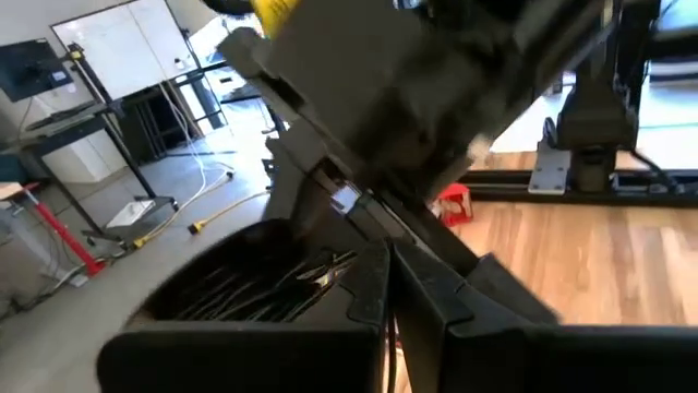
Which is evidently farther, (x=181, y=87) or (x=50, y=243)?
(x=181, y=87)

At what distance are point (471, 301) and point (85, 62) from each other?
3.066 m

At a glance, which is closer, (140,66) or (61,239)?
(61,239)

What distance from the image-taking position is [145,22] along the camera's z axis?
366.1 centimetres

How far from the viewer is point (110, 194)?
11.605 feet

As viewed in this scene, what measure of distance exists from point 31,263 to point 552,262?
341.6 cm

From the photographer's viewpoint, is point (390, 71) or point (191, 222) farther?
point (191, 222)

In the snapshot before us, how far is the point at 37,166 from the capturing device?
256.6 cm

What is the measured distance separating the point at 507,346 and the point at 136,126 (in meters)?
4.710

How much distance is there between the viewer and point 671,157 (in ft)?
1.796

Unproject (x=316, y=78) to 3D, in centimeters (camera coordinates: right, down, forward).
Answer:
(-1.0, -3.4, 9.7)

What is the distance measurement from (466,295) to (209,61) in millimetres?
4657

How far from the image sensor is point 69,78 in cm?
253.3

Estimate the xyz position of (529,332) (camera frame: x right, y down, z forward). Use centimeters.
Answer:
(1.8, 1.3, 3.6)

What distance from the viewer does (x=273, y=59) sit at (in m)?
0.101

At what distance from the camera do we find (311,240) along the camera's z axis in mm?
151

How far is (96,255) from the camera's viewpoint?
267.9 centimetres
